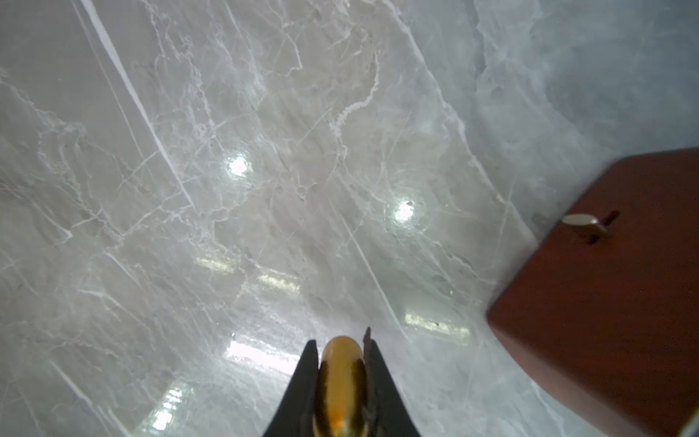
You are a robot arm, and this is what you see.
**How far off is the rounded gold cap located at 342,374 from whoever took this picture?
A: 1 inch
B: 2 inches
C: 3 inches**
C

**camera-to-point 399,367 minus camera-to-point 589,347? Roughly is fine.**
2 inches

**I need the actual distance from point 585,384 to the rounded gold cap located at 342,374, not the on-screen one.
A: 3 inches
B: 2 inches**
A

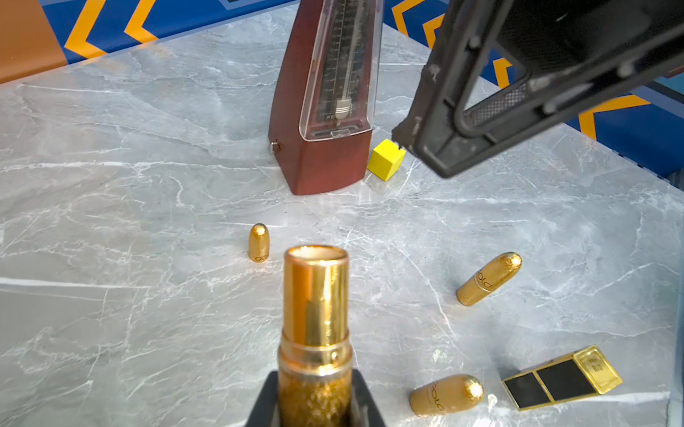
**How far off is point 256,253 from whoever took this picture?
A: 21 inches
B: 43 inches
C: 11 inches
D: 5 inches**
C

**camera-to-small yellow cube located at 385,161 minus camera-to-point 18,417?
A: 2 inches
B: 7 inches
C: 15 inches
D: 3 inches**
B

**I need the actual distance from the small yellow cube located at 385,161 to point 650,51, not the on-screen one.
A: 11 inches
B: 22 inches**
A

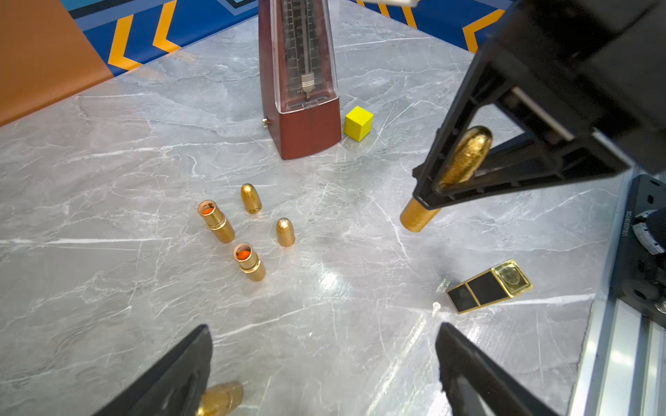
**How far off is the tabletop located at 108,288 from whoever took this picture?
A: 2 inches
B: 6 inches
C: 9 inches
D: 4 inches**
C

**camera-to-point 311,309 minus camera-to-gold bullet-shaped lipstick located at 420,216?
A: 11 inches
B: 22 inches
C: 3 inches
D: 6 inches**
C

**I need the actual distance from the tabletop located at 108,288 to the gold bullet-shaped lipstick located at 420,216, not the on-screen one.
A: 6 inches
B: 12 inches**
B

